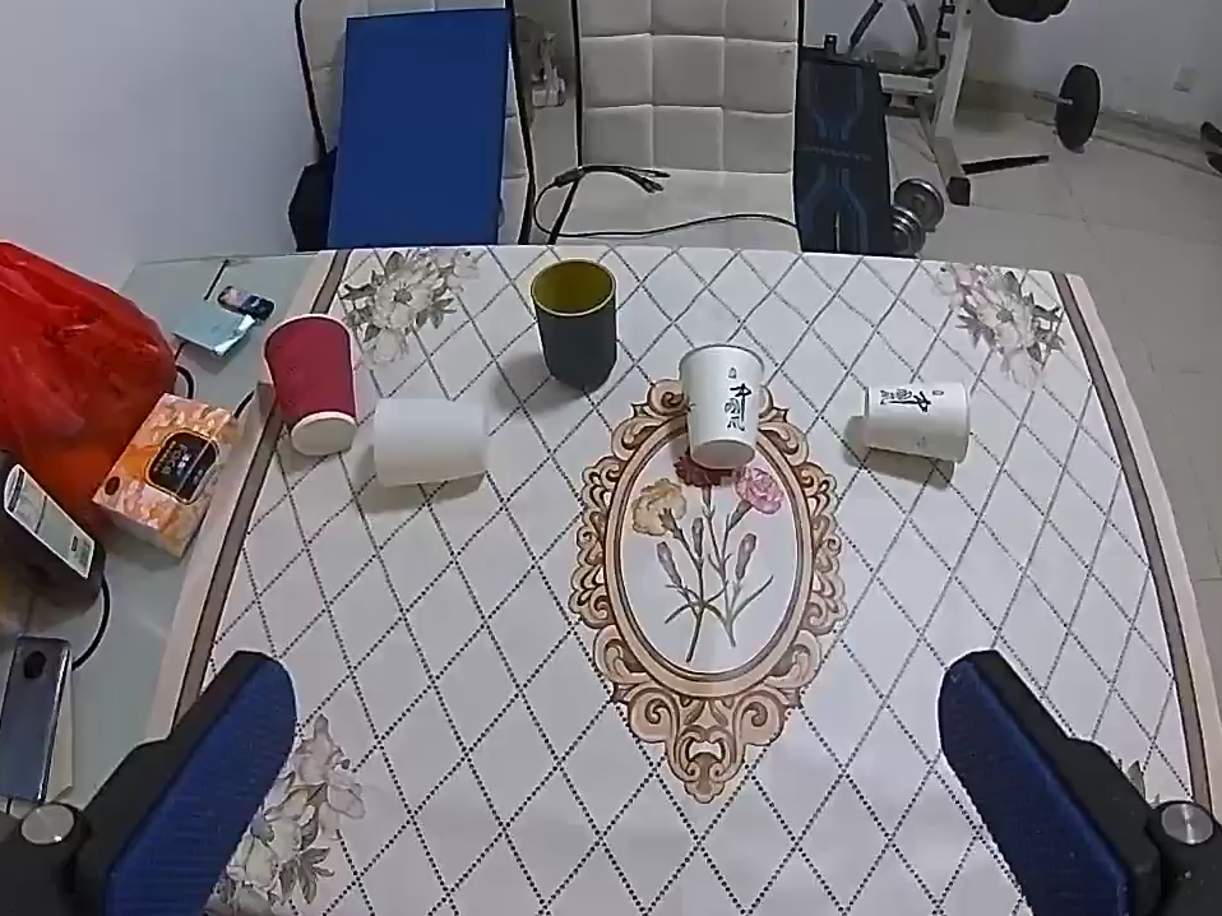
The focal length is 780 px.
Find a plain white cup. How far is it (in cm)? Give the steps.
Position in the image: (427, 438)
Edge pixels: (368, 443), (489, 443)
Size in the image = 489 - 368 = 121 px
Actual size ~ 9.8 cm
Distance from the camera = focal length * actual size / size in the image = 780 * 9.8 / 121 = 63.2 cm
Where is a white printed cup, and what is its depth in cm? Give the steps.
Position in the image: (721, 403)
Edge pixels: (721, 345), (721, 470)
Size in the image = 470 - 345 = 125 px
Actual size ~ 10.2 cm
Distance from the camera = focal length * actual size / size in the image = 780 * 10.2 / 125 = 63.6 cm
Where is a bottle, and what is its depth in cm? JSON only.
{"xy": [13, 513], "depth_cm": 48.2}
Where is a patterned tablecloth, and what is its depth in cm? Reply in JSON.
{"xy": [482, 642], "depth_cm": 56.7}
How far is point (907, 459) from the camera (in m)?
0.643
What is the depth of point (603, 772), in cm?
50.5
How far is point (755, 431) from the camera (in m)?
0.628
